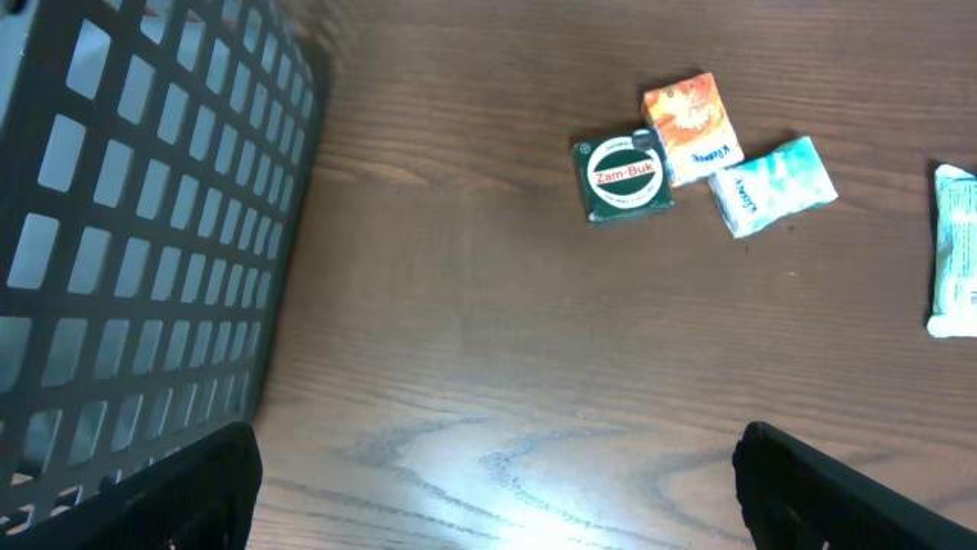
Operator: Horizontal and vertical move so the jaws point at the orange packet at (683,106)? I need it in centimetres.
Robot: 14.3 cm right, 2.3 cm up
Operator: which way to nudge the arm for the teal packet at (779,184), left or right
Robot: Right
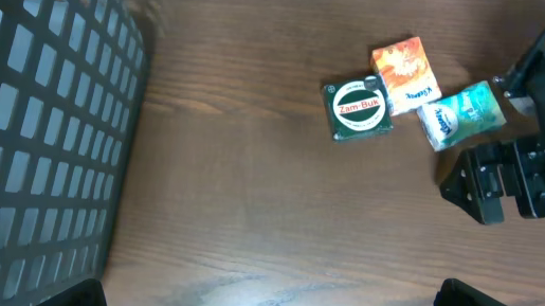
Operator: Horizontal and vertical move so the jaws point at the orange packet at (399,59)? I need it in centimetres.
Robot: 14.3 cm right, 2.3 cm up
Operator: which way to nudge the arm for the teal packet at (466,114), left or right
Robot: Right
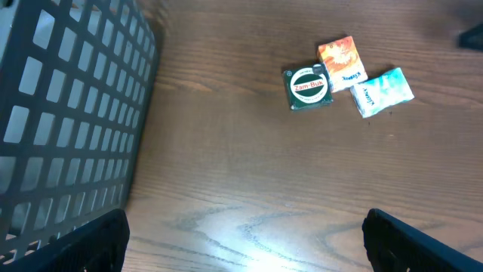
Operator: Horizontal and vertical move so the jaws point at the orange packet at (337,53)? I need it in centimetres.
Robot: 14.3 cm right, 2.2 cm up
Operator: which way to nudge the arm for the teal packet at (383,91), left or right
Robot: Right
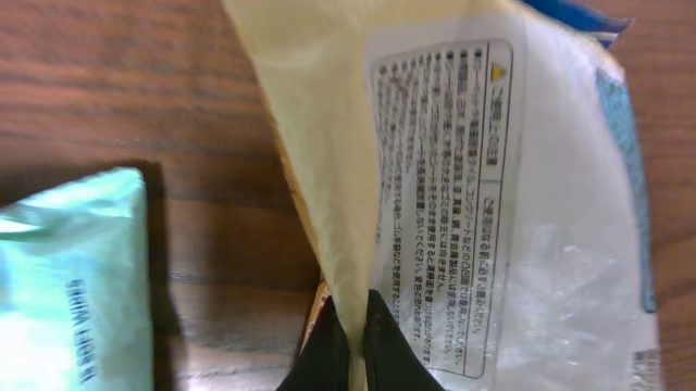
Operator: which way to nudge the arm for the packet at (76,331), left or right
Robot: Left
